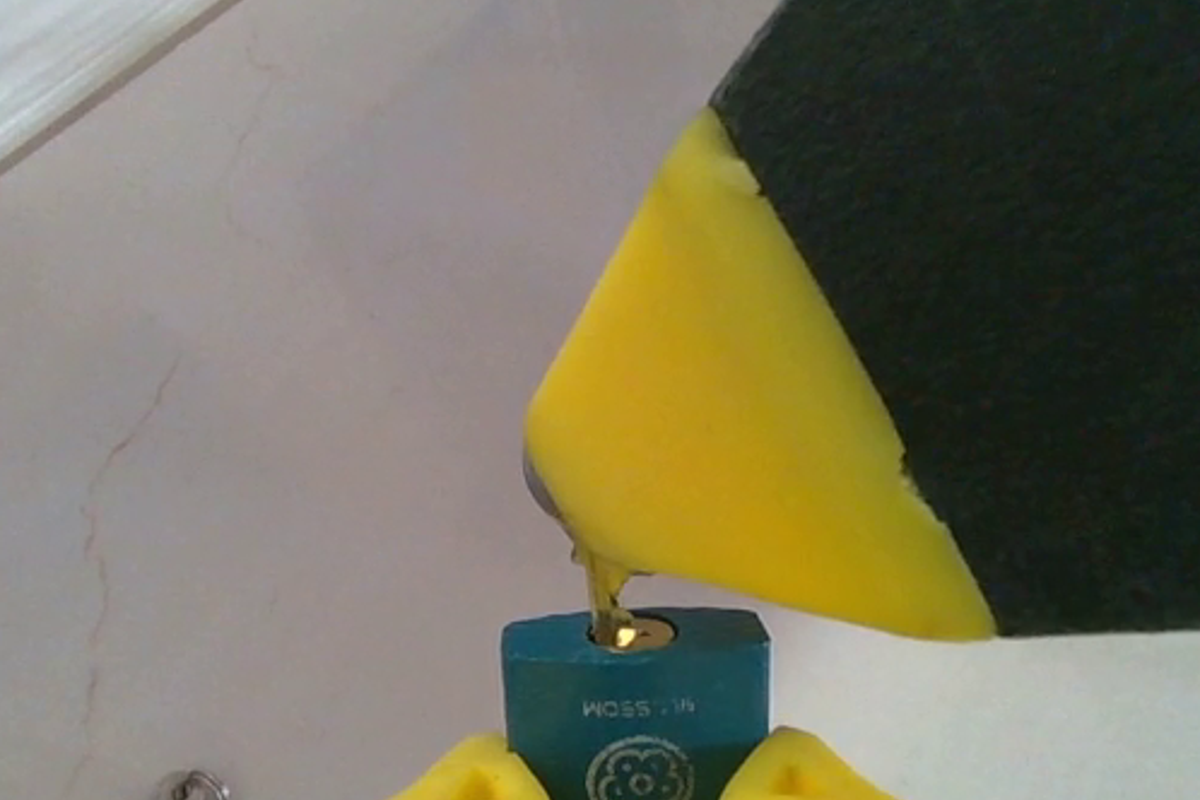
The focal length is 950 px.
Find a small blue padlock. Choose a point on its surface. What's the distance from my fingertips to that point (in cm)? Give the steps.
Where the fingertips would meet: pixel (641, 799), depth ~ 9.4 cm
Small blue padlock: pixel (632, 738), depth ~ 8.5 cm
Ahead = object depth - fingertip depth = 8.5 - 9.4 = -0.9 cm
Right of the fingertips ~ -0.1 cm
Down from the fingertips ~ -0.9 cm
Distance = sqrt(ahead**2 + right**2 + down**2) = sqrt((-0.9)**2 + (-0.1)**2 + (-0.9)**2) = 1.3 cm
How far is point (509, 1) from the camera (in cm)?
49.5
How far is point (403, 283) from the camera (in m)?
0.376
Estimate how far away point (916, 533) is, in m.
0.056
